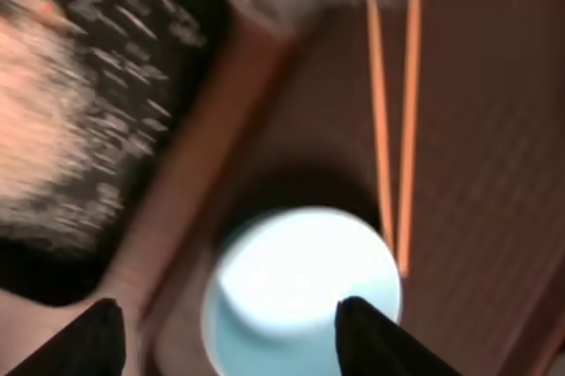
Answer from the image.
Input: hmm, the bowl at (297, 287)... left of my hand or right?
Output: From what I can see, right.
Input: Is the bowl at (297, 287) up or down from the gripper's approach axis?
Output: You'd move down.
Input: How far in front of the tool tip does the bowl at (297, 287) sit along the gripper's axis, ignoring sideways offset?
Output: 155 millimeters from the fingertips.
